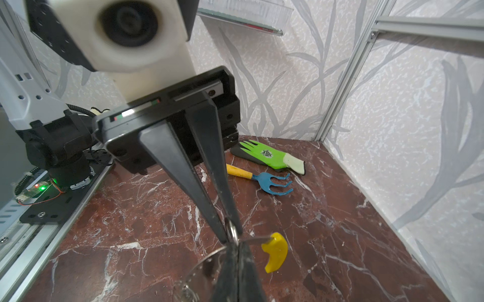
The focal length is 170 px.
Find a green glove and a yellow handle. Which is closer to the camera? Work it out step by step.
Green glove: at (276, 158), depth ≈ 54.7 cm
Yellow handle: at (234, 171), depth ≈ 47.2 cm
Comparison: 47.2 < 54.7
Answer: yellow handle
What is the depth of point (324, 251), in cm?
35.4
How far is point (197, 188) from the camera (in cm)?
10.0
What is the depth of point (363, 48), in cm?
55.6
